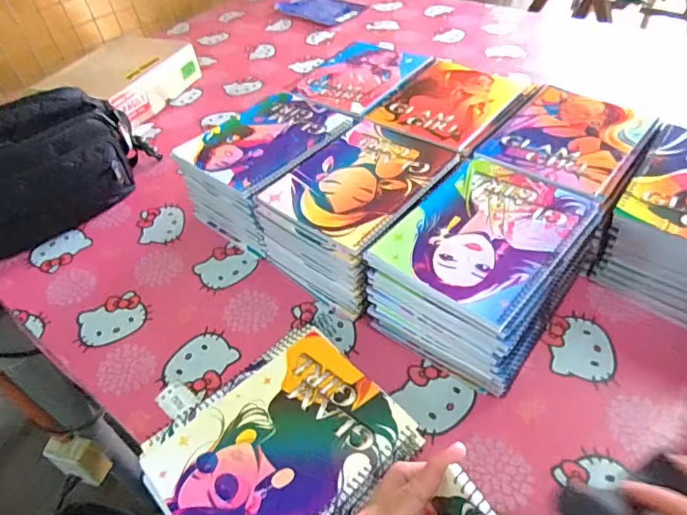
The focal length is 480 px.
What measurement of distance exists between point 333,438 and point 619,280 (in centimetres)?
37.1

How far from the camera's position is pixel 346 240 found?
0.49 m

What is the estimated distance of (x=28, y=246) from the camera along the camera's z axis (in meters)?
0.70

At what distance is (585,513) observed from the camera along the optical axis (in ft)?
0.91

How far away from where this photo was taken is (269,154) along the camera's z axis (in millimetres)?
617

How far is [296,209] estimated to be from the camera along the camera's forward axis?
1.758 ft

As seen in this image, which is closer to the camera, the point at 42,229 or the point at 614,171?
the point at 614,171

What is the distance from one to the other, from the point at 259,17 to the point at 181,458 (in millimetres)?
1185

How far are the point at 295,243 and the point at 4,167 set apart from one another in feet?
1.45

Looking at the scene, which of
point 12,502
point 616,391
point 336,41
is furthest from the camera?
point 12,502

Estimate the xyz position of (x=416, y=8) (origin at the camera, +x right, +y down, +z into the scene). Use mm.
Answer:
(186, -638, 1238)

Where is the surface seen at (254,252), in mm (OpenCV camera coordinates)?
(-122, -7, 664)

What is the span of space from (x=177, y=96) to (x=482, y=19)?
0.74 metres

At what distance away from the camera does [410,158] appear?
58.9 centimetres

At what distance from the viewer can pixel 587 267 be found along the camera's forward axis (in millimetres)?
576

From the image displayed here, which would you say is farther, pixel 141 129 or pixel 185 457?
pixel 141 129

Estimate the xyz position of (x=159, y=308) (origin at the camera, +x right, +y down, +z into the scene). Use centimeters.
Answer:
(-23.2, 6.4, 61.0)

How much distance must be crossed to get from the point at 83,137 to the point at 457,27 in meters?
0.86

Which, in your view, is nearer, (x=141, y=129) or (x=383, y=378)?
(x=383, y=378)

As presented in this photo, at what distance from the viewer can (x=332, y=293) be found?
556mm

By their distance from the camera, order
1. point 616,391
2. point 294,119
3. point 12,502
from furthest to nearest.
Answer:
point 12,502, point 294,119, point 616,391

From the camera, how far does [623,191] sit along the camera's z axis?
0.52 m

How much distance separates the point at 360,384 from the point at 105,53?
95.6 cm
